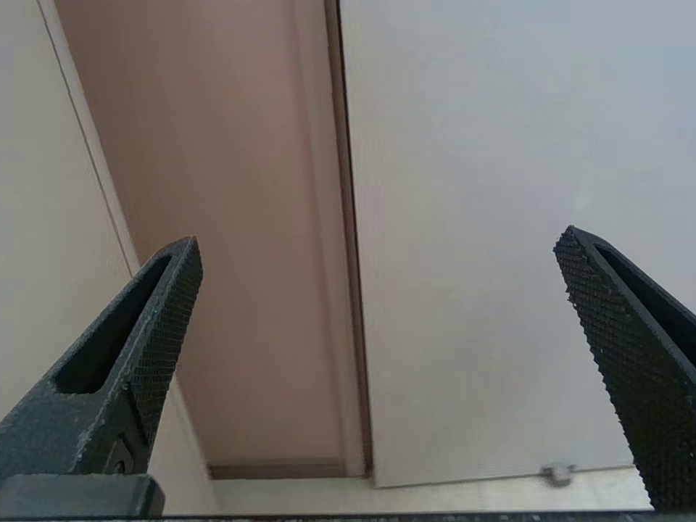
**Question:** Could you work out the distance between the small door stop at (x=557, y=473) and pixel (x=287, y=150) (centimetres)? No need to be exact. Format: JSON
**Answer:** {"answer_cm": 71}

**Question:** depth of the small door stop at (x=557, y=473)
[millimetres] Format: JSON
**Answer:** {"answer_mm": 828}

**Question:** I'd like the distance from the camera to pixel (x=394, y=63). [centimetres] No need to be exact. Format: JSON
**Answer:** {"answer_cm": 56}

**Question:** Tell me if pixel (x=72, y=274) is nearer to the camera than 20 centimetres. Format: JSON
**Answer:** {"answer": false}

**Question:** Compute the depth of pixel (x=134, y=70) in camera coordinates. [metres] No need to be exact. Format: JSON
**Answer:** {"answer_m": 0.60}

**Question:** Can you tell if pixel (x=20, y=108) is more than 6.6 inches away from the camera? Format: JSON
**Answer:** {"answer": true}

